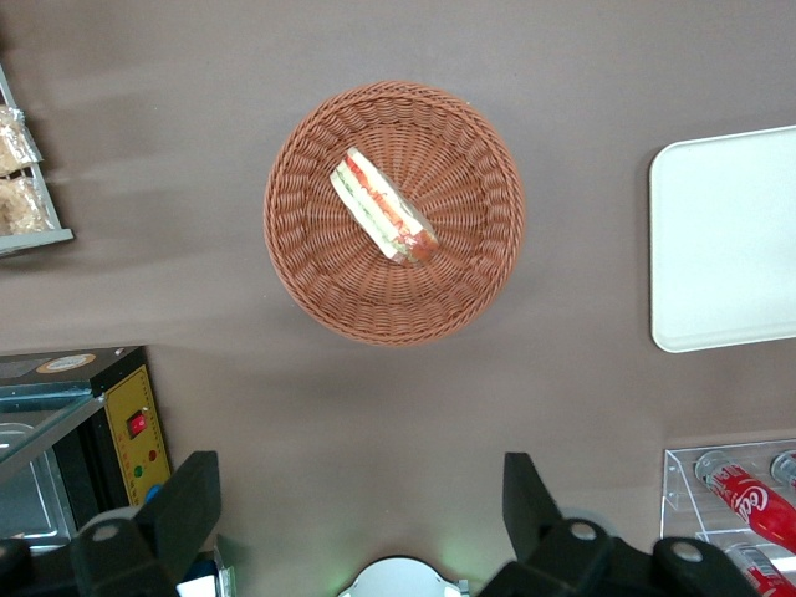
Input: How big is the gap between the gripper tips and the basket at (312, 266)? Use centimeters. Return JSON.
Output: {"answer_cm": 44.8}
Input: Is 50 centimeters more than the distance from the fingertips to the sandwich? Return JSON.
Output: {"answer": true}
